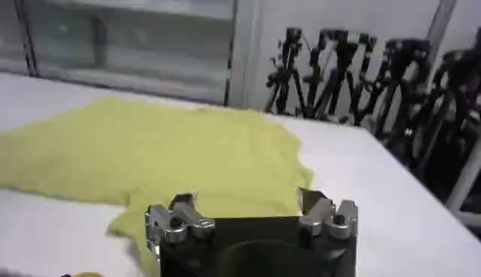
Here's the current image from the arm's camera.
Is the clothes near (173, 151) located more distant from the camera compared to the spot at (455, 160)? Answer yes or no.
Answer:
No.
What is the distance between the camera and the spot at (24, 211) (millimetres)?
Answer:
Approximately 241 mm.
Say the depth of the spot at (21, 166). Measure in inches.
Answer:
Approximately 11.9 in.
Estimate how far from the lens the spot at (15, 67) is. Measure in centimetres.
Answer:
Approximately 135.5 cm.
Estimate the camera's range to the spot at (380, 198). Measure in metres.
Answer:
Approximately 0.314 m.
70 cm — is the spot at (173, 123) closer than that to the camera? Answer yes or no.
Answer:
Yes.
